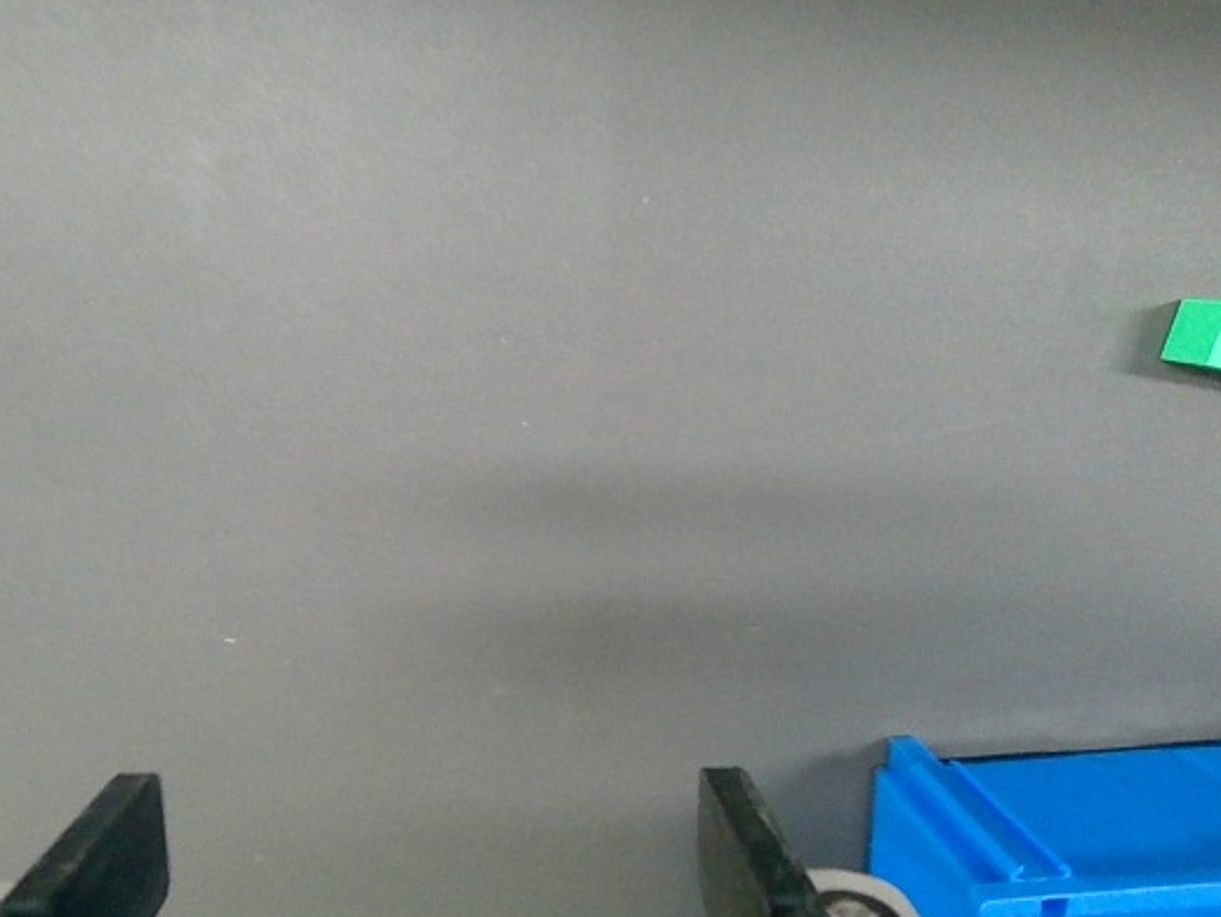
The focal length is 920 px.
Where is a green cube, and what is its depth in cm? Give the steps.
Location: (1205, 328)
Edges: (1200, 367), (1207, 301)
Size in pixels = √((1207 - 1200)² + (367 - 301)²) = 66 px
True size ≈ 3.6 cm
Depth = focal length × true size / size in pixels = 920 × 3.6 / 66 = 50.2 cm
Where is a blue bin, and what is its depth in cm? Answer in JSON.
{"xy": [1116, 842], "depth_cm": 46.9}
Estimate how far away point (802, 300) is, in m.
0.500
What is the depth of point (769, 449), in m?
0.519
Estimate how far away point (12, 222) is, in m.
0.472
